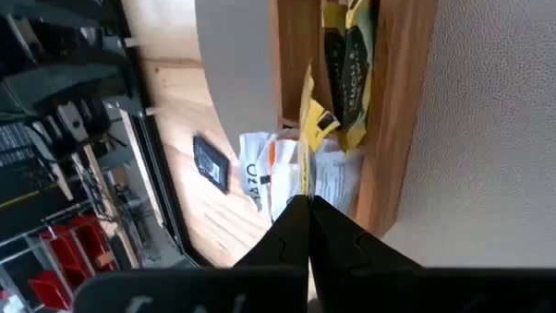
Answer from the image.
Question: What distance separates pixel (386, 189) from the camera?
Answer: about 7.4 in

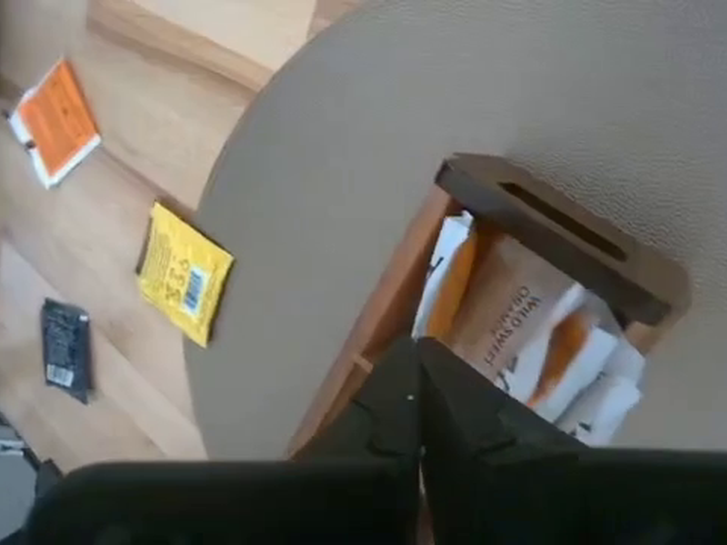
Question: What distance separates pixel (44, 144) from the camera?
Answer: about 14.1 in

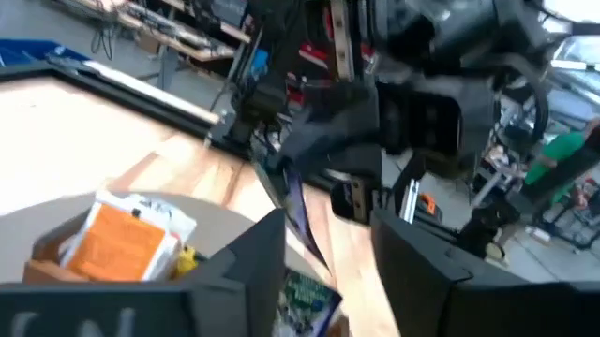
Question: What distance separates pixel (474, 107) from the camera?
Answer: about 7.3 in

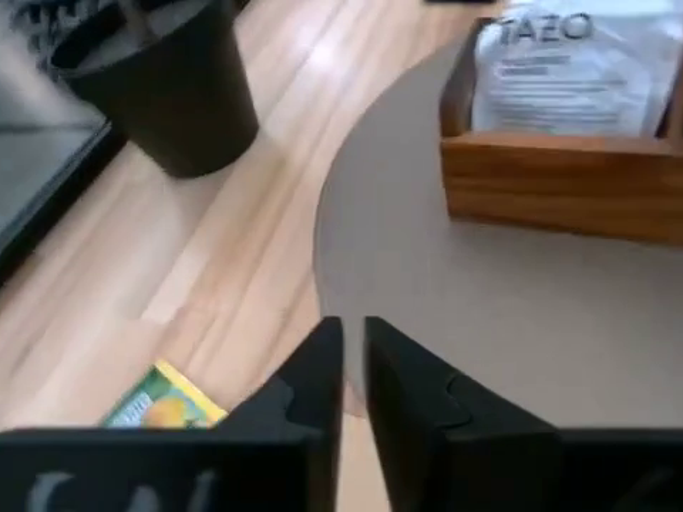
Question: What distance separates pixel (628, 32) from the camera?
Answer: about 7.0 in

